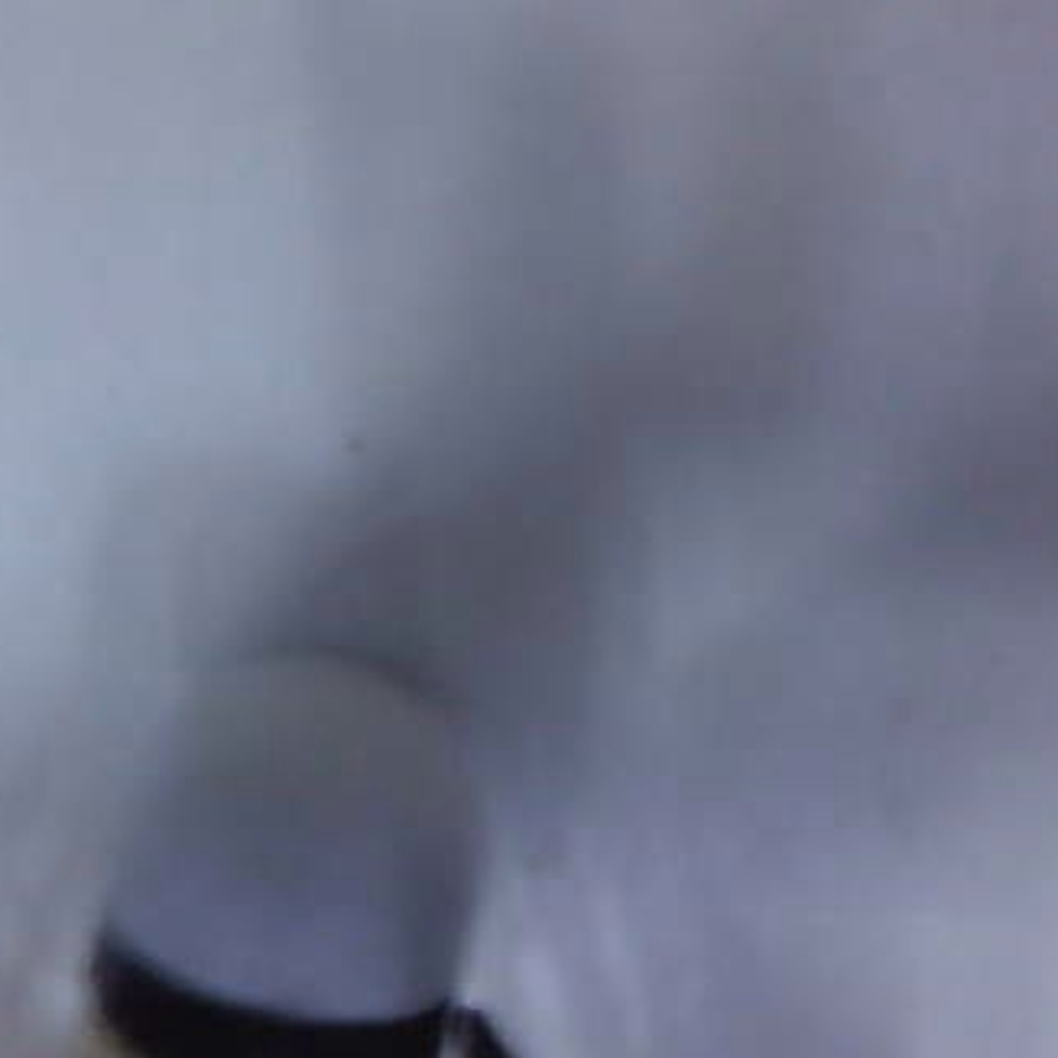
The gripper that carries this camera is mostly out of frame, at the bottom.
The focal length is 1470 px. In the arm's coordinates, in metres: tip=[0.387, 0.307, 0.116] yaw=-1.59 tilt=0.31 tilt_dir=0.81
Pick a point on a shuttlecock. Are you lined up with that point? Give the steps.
Shuttlecock: at (303, 851)
Spot straight below the gripper: (274, 871)
Gap right in the picture ≈ 0.002 m
Gap up in the picture ≈ 0.002 m
Picture right, in the arm's axes = (cos(yaw), sin(yaw)) = (cos(-1.59), sin(-1.59)) = (-0.019, -1.000)
Picture up, in the arm's axes = (-sin(yaw), cos(yaw)) = (1.000, -0.019)
Move = gap right × picture right + gap up × picture up = 0.002 × (-0.019, -1.000) + 0.002 × (1.000, -0.019) = (0.002, -0.002) m
New position = tip + move = (0.387, 0.307) + (0.002, -0.002) = (0.389, 0.305) m
Distance to move = √(0.002² + (-0.002)²) = 0.003 m
Lined up (within 0.02 m)? 0.003 < 0.02, so yes
